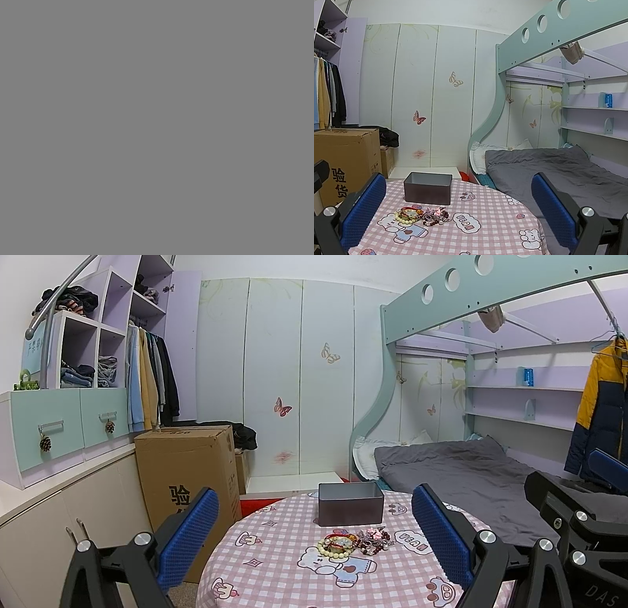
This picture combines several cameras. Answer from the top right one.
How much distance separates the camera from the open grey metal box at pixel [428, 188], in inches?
19.5
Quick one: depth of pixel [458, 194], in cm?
58.2
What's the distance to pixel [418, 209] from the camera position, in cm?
43.3
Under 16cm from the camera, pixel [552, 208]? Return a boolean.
True
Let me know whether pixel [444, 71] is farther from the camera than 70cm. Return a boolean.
True
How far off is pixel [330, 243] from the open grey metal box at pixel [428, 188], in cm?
47.7
